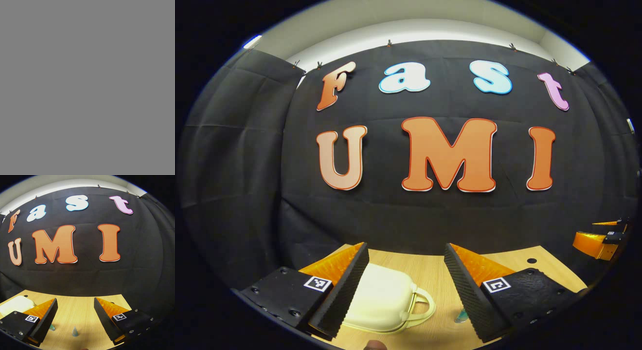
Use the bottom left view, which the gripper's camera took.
1. How far off is the wooden table @ 77,311 from whoever took this picture (centimetres)? No need to be exact. Say it as you would aloud.
forty-five centimetres
2. Is the distance from the camera to pixel 79,304 smaller than the distance from the camera to pixel 19,300? Write 1 for yes and 0 for no.
0
3. Give me the range from the camera to pixel 46,283. I need it in centimetres. No need to be exact. Say it as you would aloud.
sixty-one centimetres
4. Given 100 centimetres, is pixel 73,288 nearer the camera than that? Write 1 for yes and 0 for no.
1
5. depth of pixel 75,224
I need it in centimetres. No need to be exact. Say it as you would aloud.
forty-eight centimetres
6. pixel 61,267 further than 95 centimetres from cam
Write 1 for yes and 0 for no.
0
7. Say whether pixel 111,230 is located less than 30 centimetres from the camera that shot this. Write 1 for yes and 0 for no.
0
